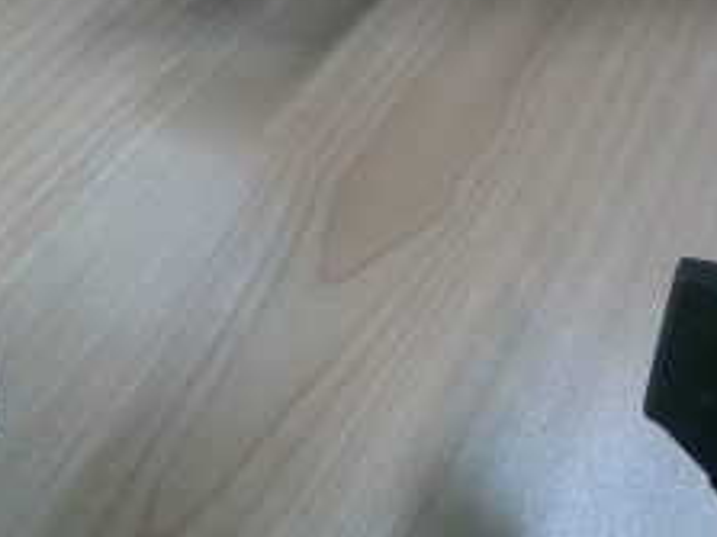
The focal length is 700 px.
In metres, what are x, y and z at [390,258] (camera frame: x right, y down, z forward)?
(0.006, -0.002, 0.144)

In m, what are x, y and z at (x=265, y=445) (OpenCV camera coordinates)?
(-0.016, 0.030, 0.119)

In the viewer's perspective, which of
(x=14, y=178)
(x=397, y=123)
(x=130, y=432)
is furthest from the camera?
(x=397, y=123)

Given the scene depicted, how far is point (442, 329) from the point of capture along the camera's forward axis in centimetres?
13.7

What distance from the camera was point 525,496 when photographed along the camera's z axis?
123 mm

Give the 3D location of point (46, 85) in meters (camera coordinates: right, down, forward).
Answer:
(-0.073, -0.043, 0.153)

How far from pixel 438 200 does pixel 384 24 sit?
5.7cm

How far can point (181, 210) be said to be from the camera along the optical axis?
141mm

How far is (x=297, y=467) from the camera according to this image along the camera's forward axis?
0.387 ft

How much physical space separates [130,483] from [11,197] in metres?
0.066

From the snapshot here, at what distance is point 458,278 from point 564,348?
0.024m

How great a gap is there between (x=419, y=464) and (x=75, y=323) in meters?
0.067

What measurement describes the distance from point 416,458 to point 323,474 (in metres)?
0.016

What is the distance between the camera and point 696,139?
6.91 inches

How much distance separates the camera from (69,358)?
120 millimetres

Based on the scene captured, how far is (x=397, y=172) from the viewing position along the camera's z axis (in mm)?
156

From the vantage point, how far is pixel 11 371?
11.7 cm

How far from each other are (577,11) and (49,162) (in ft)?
0.467

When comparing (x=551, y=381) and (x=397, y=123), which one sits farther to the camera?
(x=397, y=123)

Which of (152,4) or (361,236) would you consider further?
(152,4)

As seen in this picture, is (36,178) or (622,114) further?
(622,114)

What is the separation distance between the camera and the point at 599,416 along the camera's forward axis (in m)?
0.134

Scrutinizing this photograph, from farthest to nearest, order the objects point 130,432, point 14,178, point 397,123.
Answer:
1. point 397,123
2. point 14,178
3. point 130,432
